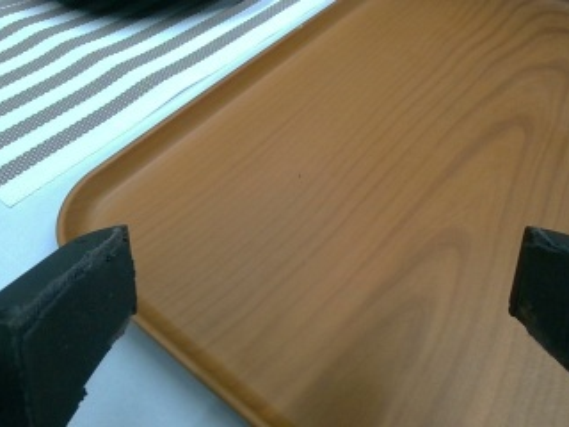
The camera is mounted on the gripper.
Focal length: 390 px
the spot at (377, 63) range from camera (centimetres):
24.3
line length the spot at (395, 289) to the spot at (251, 232) (centimetres):
6.4
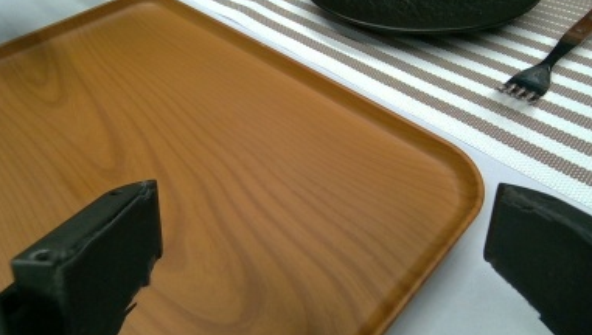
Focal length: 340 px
the spot at (524, 179) range from camera (centimetres):
19.1
line length the spot at (221, 62) to the spot at (17, 193) (centimetres):
16.5
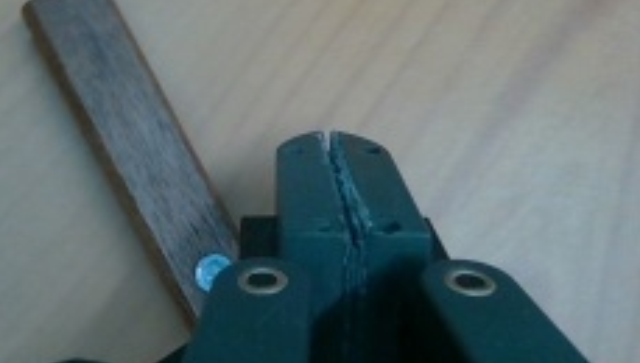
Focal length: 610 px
the spot at (479, 65) range from camera (centimetres):
13.7
line length the spot at (501, 118) to the spot at (401, 157) (centimetres):
2.6
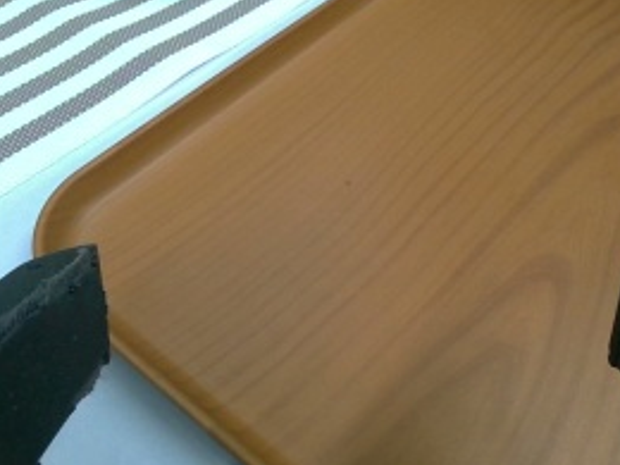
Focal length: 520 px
the spot at (590, 346) range from camera (centimetres):
15.7
line length the spot at (129, 175) to the spot at (590, 346) (centimetres):
16.3
